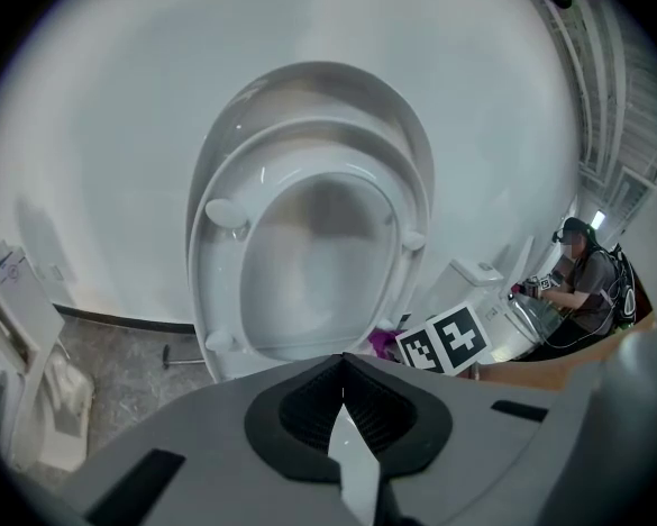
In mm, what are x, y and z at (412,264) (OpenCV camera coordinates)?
(153, 2, 291)

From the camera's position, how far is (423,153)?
0.749ft

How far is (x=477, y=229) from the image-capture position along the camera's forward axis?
0.84m

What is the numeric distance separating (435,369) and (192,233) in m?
0.30

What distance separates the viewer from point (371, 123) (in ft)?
0.68

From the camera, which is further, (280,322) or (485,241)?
(485,241)

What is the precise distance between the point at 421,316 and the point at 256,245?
0.69m

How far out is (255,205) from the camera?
6.45 inches

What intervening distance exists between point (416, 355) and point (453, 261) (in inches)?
19.66

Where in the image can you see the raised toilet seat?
(220,309)

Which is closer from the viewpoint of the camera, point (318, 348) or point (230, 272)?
point (230, 272)

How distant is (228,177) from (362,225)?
0.687 ft

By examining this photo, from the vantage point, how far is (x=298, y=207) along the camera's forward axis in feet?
0.78

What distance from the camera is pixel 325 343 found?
0.41m

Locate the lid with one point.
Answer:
[308,90]

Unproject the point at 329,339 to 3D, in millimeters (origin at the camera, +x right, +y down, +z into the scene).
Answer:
(2, 196, 410)

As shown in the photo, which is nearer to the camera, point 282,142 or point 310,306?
point 282,142

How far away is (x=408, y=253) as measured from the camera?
278mm

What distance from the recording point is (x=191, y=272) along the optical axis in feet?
0.56
